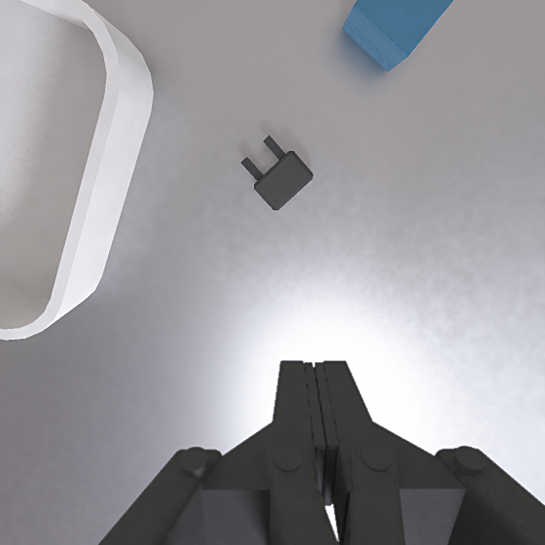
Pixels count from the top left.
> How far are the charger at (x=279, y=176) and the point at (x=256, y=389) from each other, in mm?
186 millimetres
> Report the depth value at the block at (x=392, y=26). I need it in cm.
23.0 centimetres
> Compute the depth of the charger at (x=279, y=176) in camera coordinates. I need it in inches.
11.1 inches
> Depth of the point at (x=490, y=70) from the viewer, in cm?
27.6 centimetres
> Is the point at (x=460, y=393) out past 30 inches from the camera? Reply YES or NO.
NO
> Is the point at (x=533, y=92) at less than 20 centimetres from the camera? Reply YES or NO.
NO
